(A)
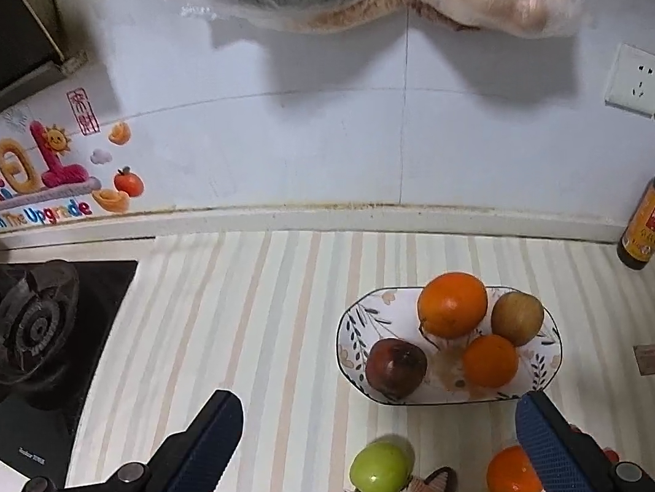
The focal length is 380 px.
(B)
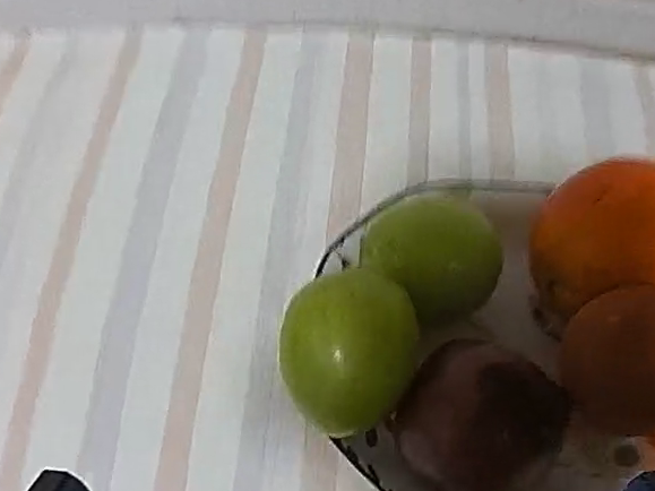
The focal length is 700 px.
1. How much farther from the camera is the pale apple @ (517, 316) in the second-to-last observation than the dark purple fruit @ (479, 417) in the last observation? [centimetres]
18cm
